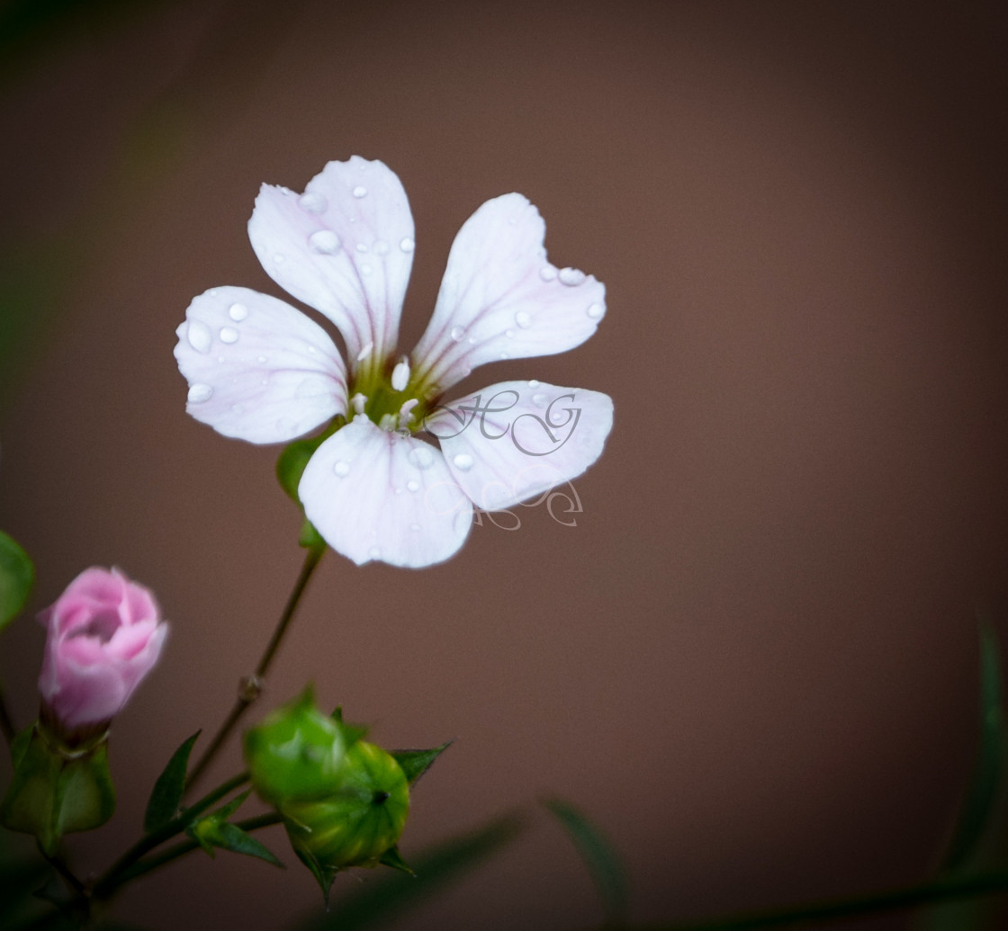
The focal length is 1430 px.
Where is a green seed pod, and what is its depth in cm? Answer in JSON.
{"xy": [351, 815], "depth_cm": 6.1}
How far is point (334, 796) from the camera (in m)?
0.06
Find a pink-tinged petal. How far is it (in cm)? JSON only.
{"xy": [342, 248], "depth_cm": 6.9}
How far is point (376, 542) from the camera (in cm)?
6.1
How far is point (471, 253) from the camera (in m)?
0.07
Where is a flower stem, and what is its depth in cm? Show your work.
Pixel: (260, 671)
Edge pixels: (190, 788), (322, 546)
Apparent span = √((322 - 190)² + (788 - 546)²) = 276 px
Physical span ≈ 1.3 cm
Distance = focal length × physical span / apparent span = 1430 × 1.3 / 276 = 6.7 cm
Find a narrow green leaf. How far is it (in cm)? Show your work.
Pixel: (985, 757)
Edge pixels: (966, 863), (992, 627)
Apparent span = √((992 - 966)² + (863 - 627)²) = 237 px
Physical span ≈ 1.1 cm
Distance = focal length × physical span / apparent span = 1430 × 1.1 / 237 = 6.6 cm
